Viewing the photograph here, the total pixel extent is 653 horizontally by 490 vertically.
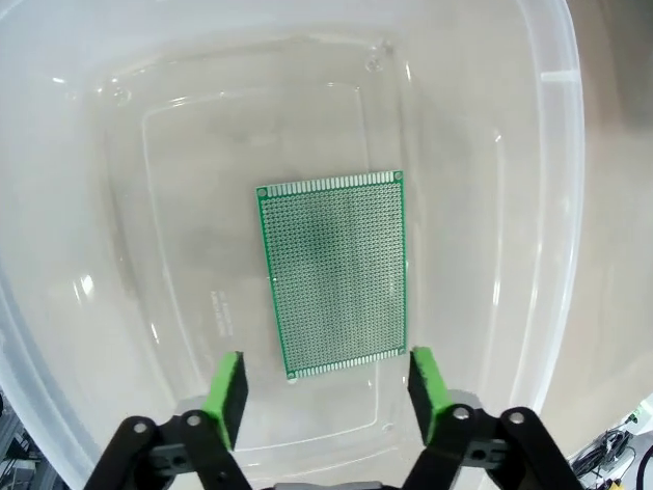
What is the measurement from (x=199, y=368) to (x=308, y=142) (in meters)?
0.145

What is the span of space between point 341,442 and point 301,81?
246 millimetres

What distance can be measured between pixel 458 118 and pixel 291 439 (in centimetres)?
24.1

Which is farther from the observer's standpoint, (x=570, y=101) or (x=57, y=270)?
(x=57, y=270)

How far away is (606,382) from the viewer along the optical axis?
34.3 centimetres

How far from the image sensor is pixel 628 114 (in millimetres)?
226

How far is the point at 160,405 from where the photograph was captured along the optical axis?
21.1 centimetres

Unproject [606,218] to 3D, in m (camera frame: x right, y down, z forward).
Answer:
(0.235, -0.023, 0.252)

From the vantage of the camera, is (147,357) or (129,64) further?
(147,357)

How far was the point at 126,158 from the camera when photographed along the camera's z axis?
164 mm

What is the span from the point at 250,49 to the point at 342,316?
0.154 m

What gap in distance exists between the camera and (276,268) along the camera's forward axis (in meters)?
0.199

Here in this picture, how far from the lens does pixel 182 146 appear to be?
169mm

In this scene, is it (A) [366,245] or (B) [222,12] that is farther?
(A) [366,245]

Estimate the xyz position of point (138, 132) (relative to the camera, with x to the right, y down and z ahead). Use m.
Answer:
(-0.091, -0.055, 0.161)

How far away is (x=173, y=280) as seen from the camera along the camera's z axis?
0.190 m

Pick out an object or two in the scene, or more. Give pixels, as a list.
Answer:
- clear plastic box [535, 151]

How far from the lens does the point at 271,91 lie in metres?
0.170
